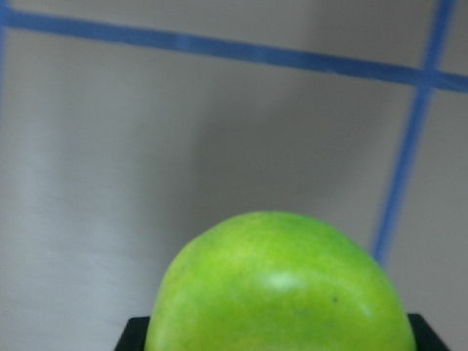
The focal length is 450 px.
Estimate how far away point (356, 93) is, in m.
0.252
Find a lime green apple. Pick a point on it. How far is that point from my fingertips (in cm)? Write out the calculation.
Where the fingertips would meet: at (272, 329), depth ≈ 16.0 cm
Lime green apple: at (275, 307), depth ≈ 12.5 cm
Forward = object depth - fingertip depth = 12.5 - 16.0 = -3.5 cm
Right of the fingertips ≈ -0.2 cm
Down from the fingertips ≈ -1.9 cm
Straight-line distance = √(forward² + right² + down²) = √((-3.5)² + (-0.2)² + (-1.9)²) = 4.0 cm
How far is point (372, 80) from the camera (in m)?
0.250
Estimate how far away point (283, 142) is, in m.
0.256
